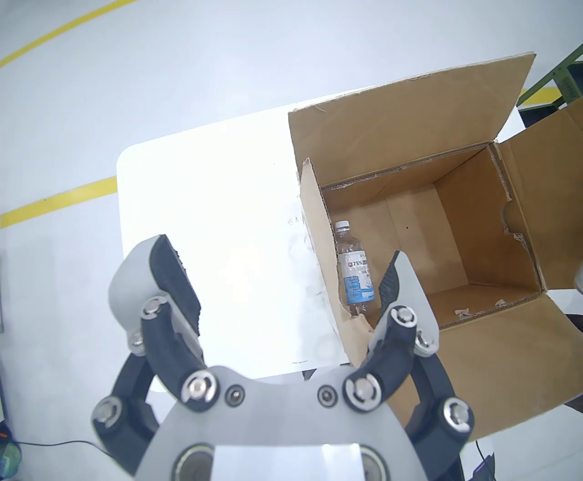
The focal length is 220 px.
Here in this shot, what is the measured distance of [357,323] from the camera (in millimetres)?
200

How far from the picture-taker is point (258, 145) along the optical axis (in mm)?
509

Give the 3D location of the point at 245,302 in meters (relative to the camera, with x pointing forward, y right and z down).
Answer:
(0.469, -0.082, 0.128)

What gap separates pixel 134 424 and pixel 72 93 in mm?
2154

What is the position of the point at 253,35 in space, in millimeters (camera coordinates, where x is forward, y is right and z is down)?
(1296, -195, -1303)

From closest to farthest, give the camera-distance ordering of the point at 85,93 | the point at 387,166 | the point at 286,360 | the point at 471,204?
the point at 387,166 < the point at 471,204 < the point at 286,360 < the point at 85,93

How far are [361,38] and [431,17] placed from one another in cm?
50.8

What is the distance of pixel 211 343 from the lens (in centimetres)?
46.2

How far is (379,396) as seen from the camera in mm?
56

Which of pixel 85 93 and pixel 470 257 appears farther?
pixel 85 93

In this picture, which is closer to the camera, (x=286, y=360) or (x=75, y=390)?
(x=286, y=360)

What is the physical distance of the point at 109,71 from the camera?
133.0cm

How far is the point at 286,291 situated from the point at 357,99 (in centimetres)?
36.0

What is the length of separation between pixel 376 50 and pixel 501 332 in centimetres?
161.4

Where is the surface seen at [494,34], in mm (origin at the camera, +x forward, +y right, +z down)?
(1187, 1357, -1342)

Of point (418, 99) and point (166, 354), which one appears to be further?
point (418, 99)

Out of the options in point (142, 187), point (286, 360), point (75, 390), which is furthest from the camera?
point (75, 390)

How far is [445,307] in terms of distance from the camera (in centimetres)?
33.5

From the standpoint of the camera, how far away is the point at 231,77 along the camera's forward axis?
126.2 cm

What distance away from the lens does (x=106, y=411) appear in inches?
2.48

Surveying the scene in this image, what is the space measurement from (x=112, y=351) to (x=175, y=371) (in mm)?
1434

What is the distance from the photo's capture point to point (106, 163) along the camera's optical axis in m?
1.236

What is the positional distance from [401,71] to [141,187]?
149.6cm
